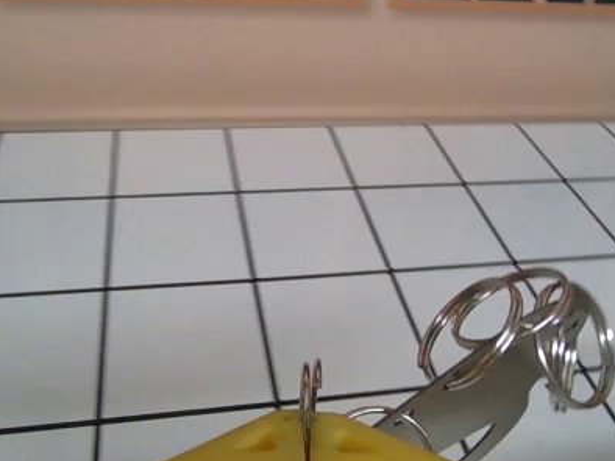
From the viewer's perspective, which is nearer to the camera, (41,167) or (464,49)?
(41,167)

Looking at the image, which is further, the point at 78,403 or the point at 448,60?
the point at 448,60

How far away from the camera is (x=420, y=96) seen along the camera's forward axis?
64.7 cm

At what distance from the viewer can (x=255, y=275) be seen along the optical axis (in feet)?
1.42

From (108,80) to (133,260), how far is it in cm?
22.2

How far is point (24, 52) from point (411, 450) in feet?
1.85

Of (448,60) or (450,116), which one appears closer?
(448,60)

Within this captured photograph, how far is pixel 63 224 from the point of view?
453 mm

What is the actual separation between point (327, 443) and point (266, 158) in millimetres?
475

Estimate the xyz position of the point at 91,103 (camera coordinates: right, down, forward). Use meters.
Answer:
(-0.207, -0.121, 0.583)

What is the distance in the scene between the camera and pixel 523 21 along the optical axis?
0.61 metres

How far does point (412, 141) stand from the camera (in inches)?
23.26

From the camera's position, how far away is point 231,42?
0.57 meters

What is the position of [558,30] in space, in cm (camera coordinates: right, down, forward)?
(25.5, -20.4, 62.8)

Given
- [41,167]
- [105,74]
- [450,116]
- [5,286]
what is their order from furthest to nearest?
[450,116] → [105,74] → [41,167] → [5,286]

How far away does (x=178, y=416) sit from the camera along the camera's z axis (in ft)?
1.13

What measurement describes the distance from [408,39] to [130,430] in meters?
0.44

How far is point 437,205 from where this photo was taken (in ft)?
1.70

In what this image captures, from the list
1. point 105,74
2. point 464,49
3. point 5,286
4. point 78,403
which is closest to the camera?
point 78,403

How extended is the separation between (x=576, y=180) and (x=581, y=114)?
0.528ft

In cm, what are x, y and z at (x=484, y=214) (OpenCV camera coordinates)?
(14.7, -1.3, 51.6)

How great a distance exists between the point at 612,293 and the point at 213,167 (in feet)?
1.08

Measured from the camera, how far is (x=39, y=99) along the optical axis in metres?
0.57
